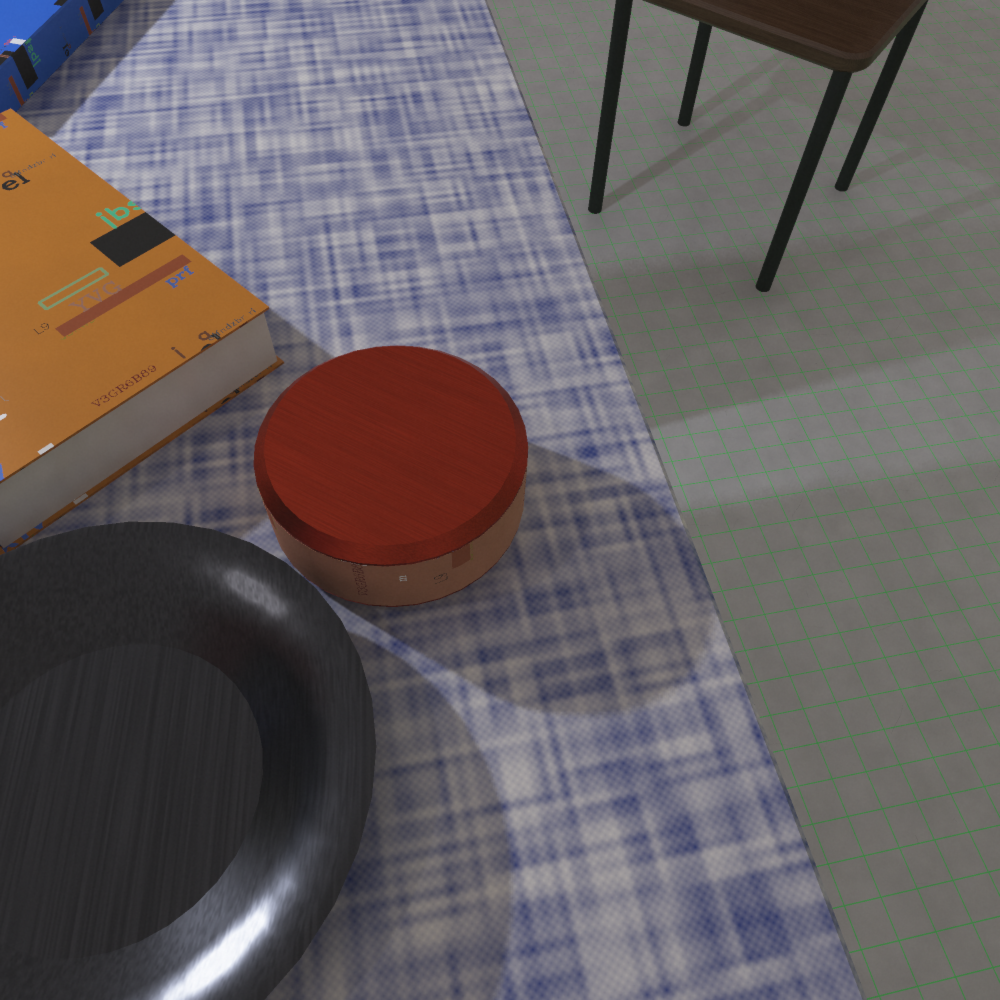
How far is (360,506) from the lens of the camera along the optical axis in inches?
9.78

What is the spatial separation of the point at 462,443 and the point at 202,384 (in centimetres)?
10.4

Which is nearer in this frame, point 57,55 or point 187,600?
point 187,600

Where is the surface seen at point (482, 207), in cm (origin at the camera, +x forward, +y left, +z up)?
(37.8, 0.8, 13.0)

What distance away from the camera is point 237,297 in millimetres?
303

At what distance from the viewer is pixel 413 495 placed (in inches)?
9.88

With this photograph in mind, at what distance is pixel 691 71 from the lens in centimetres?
181.6

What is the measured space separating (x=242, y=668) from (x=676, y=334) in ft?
4.638

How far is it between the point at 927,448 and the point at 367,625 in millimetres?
1394

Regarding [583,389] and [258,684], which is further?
[583,389]

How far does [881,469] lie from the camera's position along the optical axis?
140.2 cm

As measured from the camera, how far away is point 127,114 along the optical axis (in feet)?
1.345

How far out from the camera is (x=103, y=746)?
239 mm

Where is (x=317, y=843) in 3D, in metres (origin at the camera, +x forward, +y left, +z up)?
(0.215, 0.046, -0.087)

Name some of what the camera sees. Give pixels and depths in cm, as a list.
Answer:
- can (393,474): 25.5 cm

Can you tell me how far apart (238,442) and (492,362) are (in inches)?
3.89

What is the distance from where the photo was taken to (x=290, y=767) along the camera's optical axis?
233 millimetres

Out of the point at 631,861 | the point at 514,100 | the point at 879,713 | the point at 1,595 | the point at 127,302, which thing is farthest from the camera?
the point at 879,713
